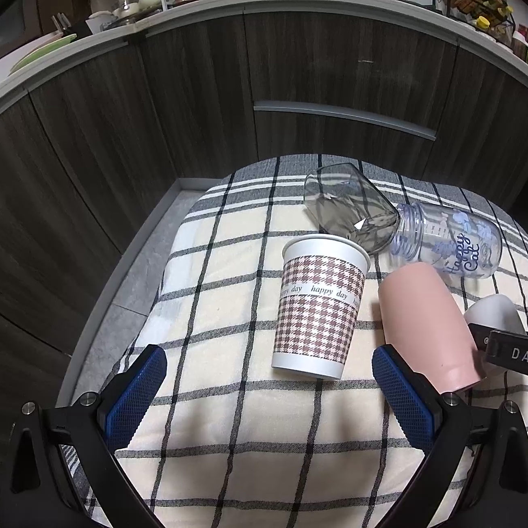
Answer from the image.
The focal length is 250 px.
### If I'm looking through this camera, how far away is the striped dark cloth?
15.7cm

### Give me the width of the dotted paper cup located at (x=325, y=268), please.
5.5cm

